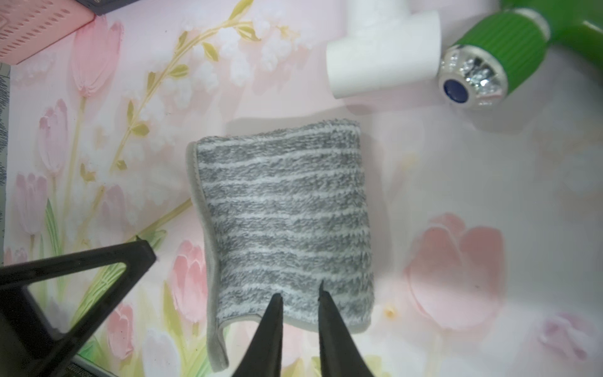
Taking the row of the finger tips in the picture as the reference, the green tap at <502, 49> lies above it.
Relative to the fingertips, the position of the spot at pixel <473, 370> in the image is lower.
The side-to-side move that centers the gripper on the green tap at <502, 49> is 9.4 cm to the right.
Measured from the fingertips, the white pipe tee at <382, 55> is 13.0 cm away.
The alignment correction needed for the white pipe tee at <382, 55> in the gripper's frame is 4.6 cm to the right and 9.6 cm up.
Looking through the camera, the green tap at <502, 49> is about 9.8 cm away.
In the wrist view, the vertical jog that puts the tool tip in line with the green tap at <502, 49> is 9.7 cm up.
